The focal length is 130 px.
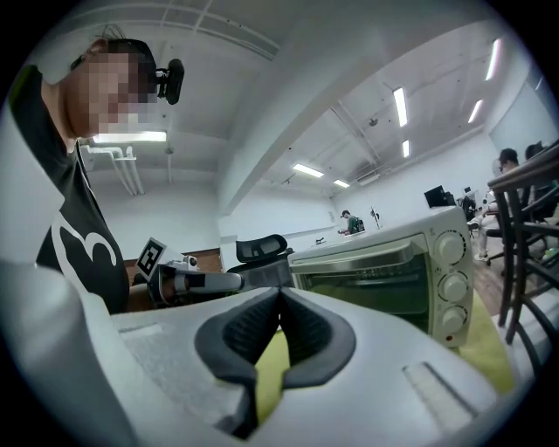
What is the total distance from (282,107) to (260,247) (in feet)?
4.879

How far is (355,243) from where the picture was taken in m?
0.242

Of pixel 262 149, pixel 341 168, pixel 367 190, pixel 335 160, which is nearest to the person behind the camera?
pixel 262 149

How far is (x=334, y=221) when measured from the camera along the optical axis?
580.6cm

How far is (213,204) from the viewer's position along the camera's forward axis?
302.1 cm

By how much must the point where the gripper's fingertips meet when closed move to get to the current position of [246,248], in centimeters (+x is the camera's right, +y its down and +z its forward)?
(-20.4, 11.1, 69.4)

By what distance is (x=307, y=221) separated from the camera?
15.393 feet

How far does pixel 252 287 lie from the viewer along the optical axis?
70.9 cm

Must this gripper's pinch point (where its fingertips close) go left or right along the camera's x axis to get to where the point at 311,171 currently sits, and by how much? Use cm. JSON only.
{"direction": "right", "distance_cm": 86.1}

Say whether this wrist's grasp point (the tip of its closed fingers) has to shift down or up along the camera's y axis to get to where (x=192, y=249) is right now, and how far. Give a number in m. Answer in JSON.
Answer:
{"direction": "down", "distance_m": 0.525}

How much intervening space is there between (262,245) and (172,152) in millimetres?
2235

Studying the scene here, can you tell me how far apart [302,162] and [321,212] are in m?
2.415

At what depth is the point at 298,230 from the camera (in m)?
4.301

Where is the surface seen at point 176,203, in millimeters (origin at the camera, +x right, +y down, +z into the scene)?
(-2317, -414, 2490)

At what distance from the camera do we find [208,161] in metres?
2.663

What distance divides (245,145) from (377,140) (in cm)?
411.0

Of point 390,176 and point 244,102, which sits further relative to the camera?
point 390,176

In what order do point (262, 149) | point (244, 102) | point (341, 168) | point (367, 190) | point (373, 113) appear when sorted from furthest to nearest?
1. point (367, 190)
2. point (341, 168)
3. point (373, 113)
4. point (244, 102)
5. point (262, 149)

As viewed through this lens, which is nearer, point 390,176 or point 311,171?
point 311,171

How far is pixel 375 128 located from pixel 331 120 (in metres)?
1.567

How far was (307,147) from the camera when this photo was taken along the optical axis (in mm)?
3215

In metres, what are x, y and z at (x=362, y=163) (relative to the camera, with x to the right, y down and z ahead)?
(3.199, -2.278, 4.372)

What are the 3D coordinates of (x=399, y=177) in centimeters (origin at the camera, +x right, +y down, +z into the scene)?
(463.8, -174.1, 393.7)

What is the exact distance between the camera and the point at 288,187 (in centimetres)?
454.2

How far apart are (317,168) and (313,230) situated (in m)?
2.227

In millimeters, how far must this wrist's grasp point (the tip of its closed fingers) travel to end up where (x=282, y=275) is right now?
786

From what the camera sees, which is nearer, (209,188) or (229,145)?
(229,145)
